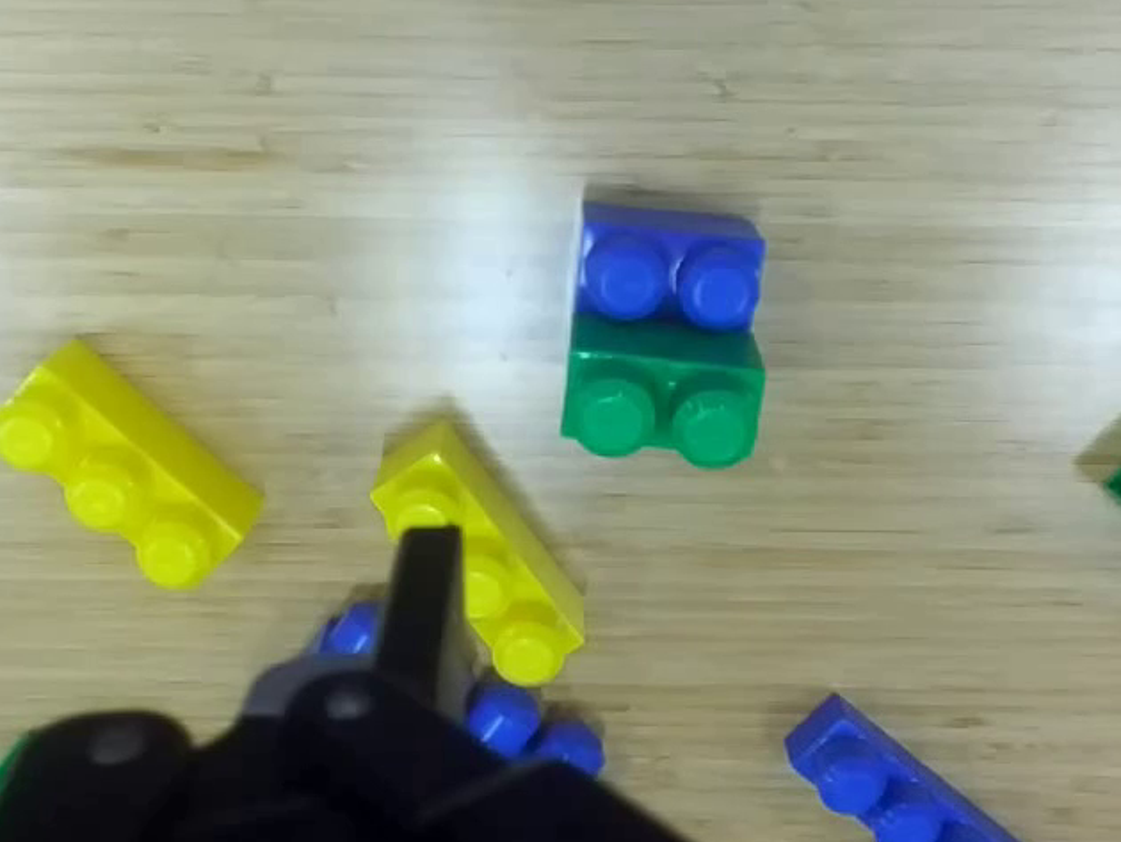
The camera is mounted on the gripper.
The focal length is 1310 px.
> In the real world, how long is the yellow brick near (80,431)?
9.3 cm
